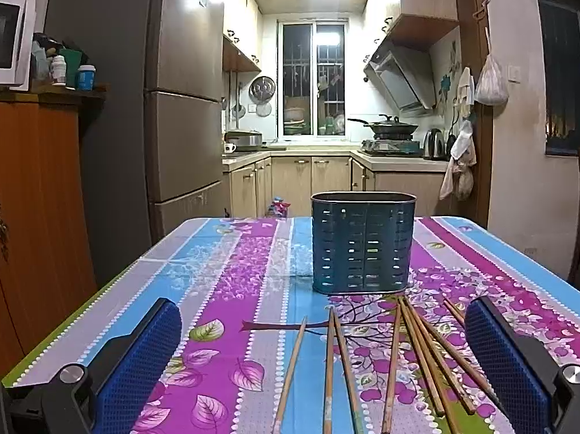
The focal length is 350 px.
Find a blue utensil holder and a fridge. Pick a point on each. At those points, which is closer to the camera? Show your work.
Blue utensil holder: at (361, 231), depth ≈ 48.4 cm
Fridge: at (138, 7), depth ≈ 91.2 cm
Compare the depths: 48.4 < 91.2
Answer: blue utensil holder
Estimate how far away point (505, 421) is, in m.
0.232
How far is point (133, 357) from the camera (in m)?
0.080
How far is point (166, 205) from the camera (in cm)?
103.9
